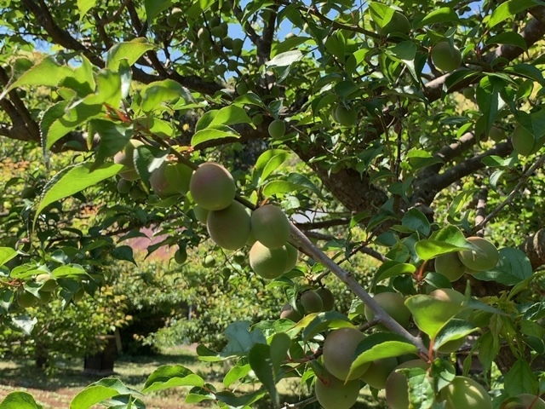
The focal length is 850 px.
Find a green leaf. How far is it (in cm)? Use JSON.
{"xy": [74, 182], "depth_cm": 57.3}
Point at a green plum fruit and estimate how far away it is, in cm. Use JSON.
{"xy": [342, 353], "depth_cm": 60.0}
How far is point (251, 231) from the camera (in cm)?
63.9
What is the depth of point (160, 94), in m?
0.586
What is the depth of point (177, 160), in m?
0.625
